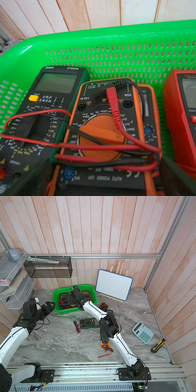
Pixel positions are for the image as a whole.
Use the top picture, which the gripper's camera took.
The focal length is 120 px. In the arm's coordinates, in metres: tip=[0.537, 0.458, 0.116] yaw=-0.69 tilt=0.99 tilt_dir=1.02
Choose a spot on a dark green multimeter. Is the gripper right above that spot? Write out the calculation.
Dark green multimeter: pixel (39, 124)
Going straight down, the gripper lands at: (106, 165)
Offset right in the picture ≈ -0.084 m
Offset up in the picture ≈ 0.039 m
Picture right, in the arm's axes = (cos(yaw), sin(yaw)) = (cos(-0.69), sin(-0.69)) = (0.771, -0.637)
Picture up, in the arm's axes = (-sin(yaw), cos(yaw)) = (0.637, 0.771)
Move = offset right × picture right + offset up × picture up = -0.084 × (0.771, -0.637) + 0.039 × (0.637, 0.771) = (-0.040, 0.084) m
Target = tip + move = (0.537, 0.458) + (-0.040, 0.084) = (0.497, 0.542) m
Length of the move = √((-0.040)² + 0.084²) = 0.093 m
Lined up (within 0.02 m)? 0.093 ≥ 0.02, so no
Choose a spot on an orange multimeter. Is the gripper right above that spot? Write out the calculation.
Orange multimeter: pixel (104, 132)
Going straight down, the gripper lands at: (106, 165)
Offset right in the picture ≈ -0.001 m
Offset up in the picture ≈ 0.024 m
Picture right, in the arm's axes = (cos(yaw), sin(yaw)) = (cos(-0.69), sin(-0.69)) = (0.771, -0.637)
Picture up, in the arm's axes = (-sin(yaw), cos(yaw)) = (0.637, 0.771)
Move = offset right × picture right + offset up × picture up = -0.001 × (0.771, -0.637) + 0.024 × (0.637, 0.771) = (0.015, 0.019) m
Target = tip + move = (0.537, 0.458) + (0.015, 0.019) = (0.552, 0.477) m
Length of the move = √(0.015² + 0.019²) = 0.024 m
Lined up (within 0.02 m)? 0.024 ≥ 0.02, so no
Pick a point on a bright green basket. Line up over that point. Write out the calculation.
Bright green basket: pixel (126, 30)
Going straight down, the gripper lands at: (106, 165)
Offset right in the picture ≈ 0.027 m
Offset up in the picture ≈ 0.143 m
Picture right, in the arm's axes = (cos(yaw), sin(yaw)) = (cos(-0.69), sin(-0.69)) = (0.771, -0.637)
Picture up, in the arm's axes = (-sin(yaw), cos(yaw)) = (0.637, 0.771)
Move = offset right × picture right + offset up × picture up = 0.027 × (0.771, -0.637) + 0.143 × (0.637, 0.771) = (0.112, 0.093) m
Target = tip + move = (0.537, 0.458) + (0.112, 0.093) = (0.649, 0.551) m
Length of the move = √(0.112² + 0.093²) = 0.146 m
Lined up before moving (within 0.02 m)? 0.146 ≥ 0.02, so no
